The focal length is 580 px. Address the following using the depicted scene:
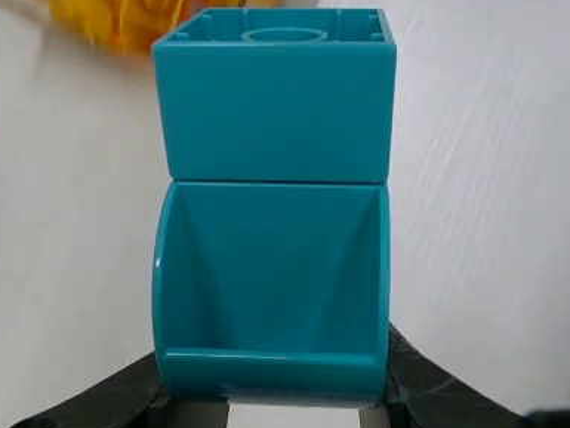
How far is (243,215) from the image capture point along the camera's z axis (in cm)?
8.8

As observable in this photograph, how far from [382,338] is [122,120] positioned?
13.06 inches

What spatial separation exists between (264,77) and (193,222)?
24 millimetres

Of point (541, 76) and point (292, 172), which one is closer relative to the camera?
point (292, 172)

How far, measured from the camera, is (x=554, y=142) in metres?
0.325

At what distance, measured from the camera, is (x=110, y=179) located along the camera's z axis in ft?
1.241

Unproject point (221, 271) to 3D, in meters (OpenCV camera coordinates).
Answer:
(-0.010, 0.009, 0.090)

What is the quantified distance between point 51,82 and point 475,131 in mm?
276

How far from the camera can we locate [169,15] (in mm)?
315

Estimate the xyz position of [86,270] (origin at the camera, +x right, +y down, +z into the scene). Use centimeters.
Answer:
(-12.6, 3.6, 37.2)

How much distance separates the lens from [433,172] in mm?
337

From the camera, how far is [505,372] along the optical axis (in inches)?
12.28

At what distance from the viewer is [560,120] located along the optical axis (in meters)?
0.327

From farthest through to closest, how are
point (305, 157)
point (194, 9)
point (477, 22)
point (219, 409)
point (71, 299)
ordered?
point (71, 299) → point (477, 22) → point (194, 9) → point (219, 409) → point (305, 157)

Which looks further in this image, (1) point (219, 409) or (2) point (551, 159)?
(2) point (551, 159)

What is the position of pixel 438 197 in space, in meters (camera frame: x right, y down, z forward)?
(0.089, -0.009, 0.334)

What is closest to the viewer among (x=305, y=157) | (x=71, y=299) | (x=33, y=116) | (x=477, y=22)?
(x=305, y=157)

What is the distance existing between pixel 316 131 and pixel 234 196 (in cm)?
1.6

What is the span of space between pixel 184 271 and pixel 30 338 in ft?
1.078

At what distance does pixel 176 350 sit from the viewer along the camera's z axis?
86 mm

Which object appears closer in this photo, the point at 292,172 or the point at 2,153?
the point at 292,172

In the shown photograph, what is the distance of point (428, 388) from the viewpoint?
86 mm
